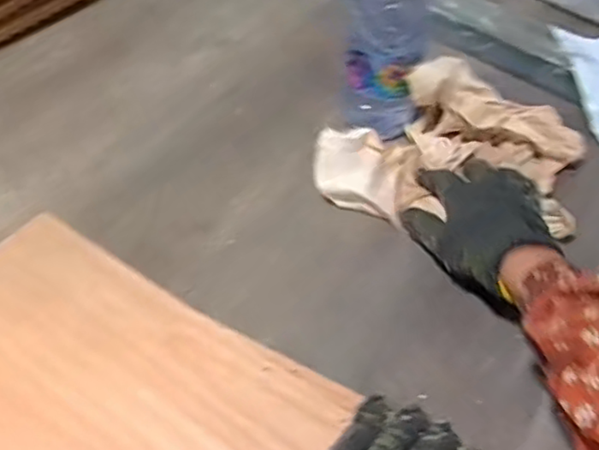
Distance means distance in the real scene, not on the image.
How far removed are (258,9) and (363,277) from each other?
0.377 meters

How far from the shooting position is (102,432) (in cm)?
42.9

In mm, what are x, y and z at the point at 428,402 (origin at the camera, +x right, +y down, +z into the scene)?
(92, 126, 471)

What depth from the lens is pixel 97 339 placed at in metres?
0.469

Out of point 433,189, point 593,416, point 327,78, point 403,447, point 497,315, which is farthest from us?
point 327,78

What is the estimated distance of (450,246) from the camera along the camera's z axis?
49.9 cm

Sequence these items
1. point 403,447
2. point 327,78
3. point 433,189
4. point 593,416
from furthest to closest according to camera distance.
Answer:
point 327,78 > point 433,189 > point 403,447 > point 593,416

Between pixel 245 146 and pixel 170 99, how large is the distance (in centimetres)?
9.8

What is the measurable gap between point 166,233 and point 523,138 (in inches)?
12.96

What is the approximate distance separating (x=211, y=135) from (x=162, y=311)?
21.3 cm

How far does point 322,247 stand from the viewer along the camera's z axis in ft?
1.865

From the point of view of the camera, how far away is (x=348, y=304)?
1.747ft

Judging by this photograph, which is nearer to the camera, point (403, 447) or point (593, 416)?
point (593, 416)

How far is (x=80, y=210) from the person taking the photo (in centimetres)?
58.3

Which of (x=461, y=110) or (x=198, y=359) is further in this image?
(x=461, y=110)

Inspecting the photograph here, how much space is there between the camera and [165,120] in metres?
0.649

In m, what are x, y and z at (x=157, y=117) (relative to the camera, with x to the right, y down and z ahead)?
(-0.134, -0.103, 0.650)

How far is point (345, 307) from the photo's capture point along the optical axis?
53.2cm

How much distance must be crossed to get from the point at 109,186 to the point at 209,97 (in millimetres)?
140

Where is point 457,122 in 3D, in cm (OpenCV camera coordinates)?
(14.6, -9.5, 61.4)

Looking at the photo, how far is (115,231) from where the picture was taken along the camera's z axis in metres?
0.572

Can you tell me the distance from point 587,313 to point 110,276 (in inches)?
12.98

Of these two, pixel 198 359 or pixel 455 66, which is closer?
pixel 198 359
